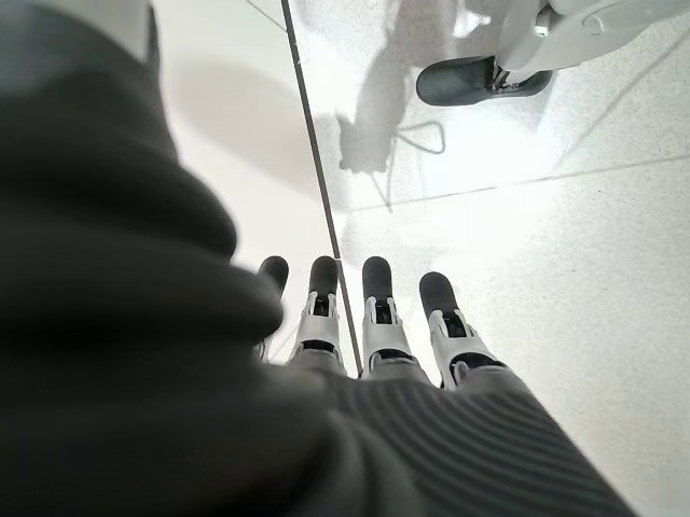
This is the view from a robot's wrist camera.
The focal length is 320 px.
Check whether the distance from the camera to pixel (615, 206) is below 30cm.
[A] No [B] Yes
A
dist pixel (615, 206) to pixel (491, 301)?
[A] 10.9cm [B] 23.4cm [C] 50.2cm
B
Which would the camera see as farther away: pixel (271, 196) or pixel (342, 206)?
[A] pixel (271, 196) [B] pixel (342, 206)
B
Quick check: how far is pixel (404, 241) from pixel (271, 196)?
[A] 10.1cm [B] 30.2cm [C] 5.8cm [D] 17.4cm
B
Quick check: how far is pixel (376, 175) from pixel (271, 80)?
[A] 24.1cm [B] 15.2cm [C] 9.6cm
A
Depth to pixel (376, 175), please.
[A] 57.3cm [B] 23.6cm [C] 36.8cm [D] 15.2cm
A
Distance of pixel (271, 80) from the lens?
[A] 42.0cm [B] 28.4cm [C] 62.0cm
A
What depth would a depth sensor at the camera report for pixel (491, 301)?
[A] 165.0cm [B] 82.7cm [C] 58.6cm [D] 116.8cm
C
